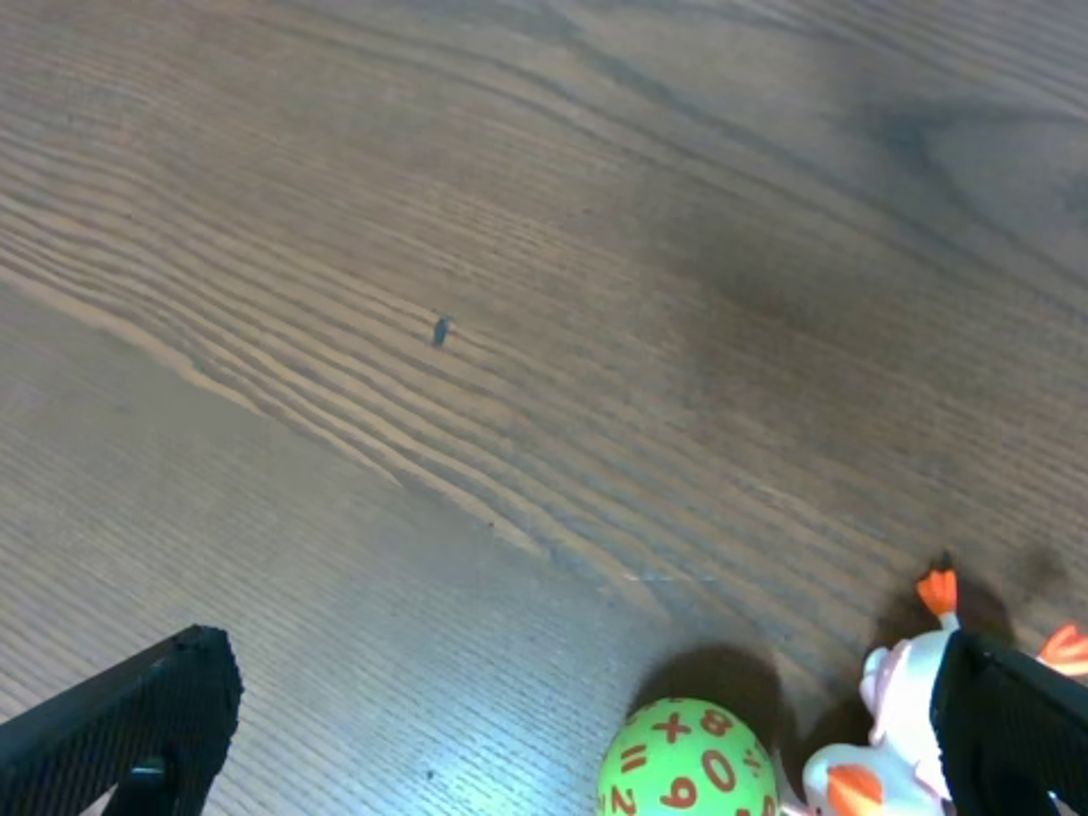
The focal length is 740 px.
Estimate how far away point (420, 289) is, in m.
0.363
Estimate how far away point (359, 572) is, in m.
0.338
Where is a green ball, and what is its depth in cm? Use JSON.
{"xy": [685, 767], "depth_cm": 25.1}
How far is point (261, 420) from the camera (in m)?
0.359
